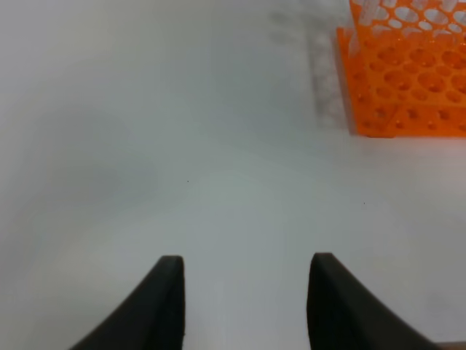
[request] What is the lateral distance, with direction, from the gripper tips to the rack at [408, 79] in m? Use a full sentence.
[reply] Laterally, the rack at [408, 79] lies away from the gripper tips by 0.184 meters to the right.
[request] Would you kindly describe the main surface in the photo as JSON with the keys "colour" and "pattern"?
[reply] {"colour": "light grey", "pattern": "plain"}
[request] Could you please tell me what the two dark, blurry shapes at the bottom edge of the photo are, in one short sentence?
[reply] They are the two fingers of the gripper.
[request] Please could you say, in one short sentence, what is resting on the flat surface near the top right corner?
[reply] A bright orange, rack-like object full of round holes is resting on the surface there.
[request] How far forward must the end effector still travel before its fingertips draw level with the rack at [408, 79] in m? Use a full sentence.
[reply] Depth-wise, along the approach, the rack at [408, 79] lies in front of the fingers by 0.378 meters.
